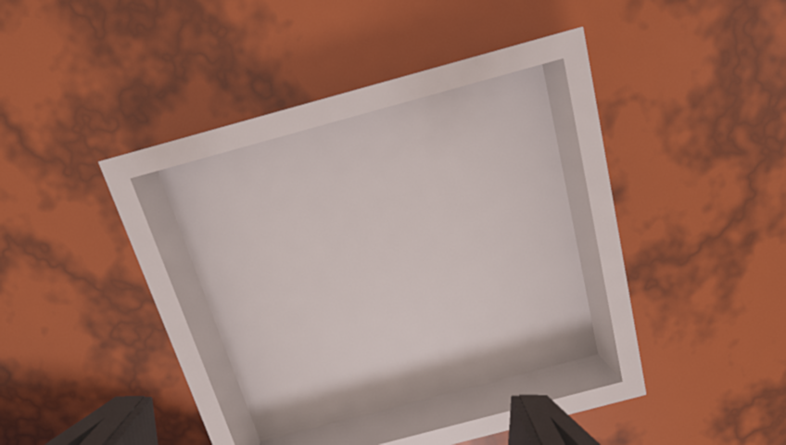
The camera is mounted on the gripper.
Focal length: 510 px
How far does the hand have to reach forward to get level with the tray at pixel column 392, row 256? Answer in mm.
about 81 mm

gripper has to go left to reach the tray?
nope

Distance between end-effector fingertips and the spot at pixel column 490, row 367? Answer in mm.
about 99 mm

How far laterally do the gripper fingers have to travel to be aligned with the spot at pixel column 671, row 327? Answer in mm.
right by 113 mm

